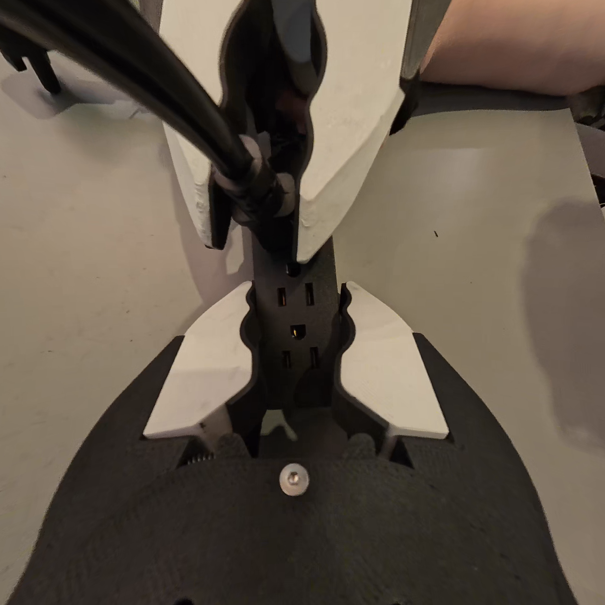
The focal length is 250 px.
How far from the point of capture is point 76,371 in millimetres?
122

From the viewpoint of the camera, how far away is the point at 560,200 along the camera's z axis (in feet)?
0.686

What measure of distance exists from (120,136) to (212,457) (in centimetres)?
18.2

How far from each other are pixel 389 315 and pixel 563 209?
223mm

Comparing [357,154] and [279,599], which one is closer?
[279,599]

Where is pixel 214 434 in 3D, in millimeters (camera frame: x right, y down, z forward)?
(-22, 33, 64)

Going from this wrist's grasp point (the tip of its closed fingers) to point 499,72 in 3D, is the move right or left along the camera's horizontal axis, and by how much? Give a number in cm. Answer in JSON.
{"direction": "right", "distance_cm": 15.9}

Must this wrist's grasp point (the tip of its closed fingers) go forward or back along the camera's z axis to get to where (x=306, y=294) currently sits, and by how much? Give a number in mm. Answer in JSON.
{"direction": "back", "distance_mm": 31}

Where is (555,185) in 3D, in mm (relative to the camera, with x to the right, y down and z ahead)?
(211, -98, 211)

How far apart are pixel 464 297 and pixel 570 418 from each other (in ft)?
0.346

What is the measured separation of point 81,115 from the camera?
148 mm

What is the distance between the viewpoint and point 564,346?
18.0 centimetres

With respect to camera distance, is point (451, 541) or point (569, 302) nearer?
point (451, 541)

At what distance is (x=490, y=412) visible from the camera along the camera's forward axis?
0.066m

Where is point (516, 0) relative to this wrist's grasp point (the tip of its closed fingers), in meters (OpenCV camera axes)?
(0.145, -0.195, 0.028)

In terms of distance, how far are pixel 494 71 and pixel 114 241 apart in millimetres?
304

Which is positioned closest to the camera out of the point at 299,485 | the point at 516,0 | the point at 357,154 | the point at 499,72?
the point at 299,485

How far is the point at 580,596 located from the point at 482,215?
0.239 metres

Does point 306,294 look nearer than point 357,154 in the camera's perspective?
No

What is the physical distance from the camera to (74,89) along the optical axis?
150 millimetres

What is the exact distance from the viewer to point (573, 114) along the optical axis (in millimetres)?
253

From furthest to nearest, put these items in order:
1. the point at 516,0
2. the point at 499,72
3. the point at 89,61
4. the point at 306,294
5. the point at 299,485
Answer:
the point at 499,72, the point at 516,0, the point at 306,294, the point at 299,485, the point at 89,61

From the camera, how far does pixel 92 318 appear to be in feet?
0.420

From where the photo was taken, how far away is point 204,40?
0.074 metres

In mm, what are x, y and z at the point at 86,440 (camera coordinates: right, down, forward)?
(-51, 33, 60)

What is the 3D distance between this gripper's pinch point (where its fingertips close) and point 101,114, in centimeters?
15.7
